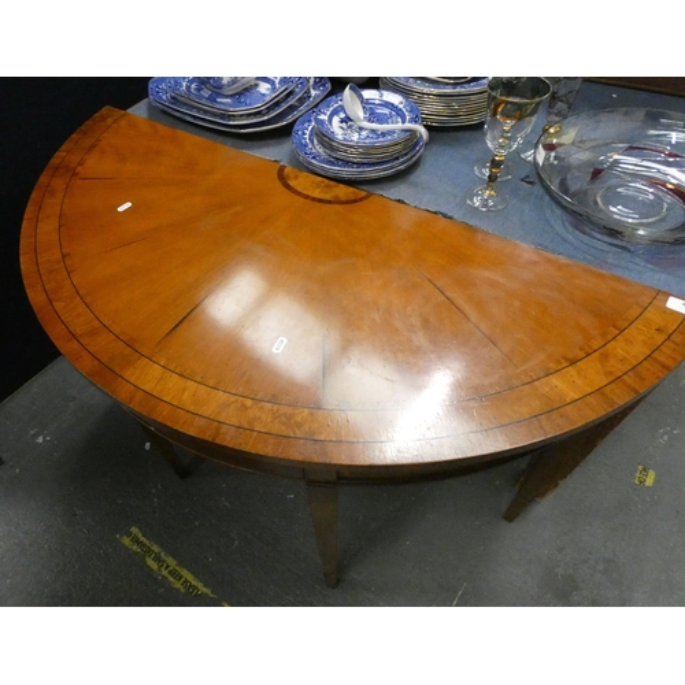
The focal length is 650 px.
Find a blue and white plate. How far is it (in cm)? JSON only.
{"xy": [239, 122], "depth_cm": 121.6}
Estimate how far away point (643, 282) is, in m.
0.976
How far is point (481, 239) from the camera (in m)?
1.026
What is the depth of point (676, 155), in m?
1.157
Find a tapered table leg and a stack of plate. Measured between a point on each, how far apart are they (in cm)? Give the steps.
Tapered table leg: pixel (559, 463), depth ≈ 115.8 cm
Stack of plate: pixel (237, 104), depth ≈ 122.1 cm
Difference in the image plane ≈ 87.9 cm
Depth difference = 122.1 - 115.8 = 6.3 cm
Distance = sqrt(difference in the image plane^2 + depth difference^2) = sqrt(87.9^2 + 6.3^2) = 88.1 cm
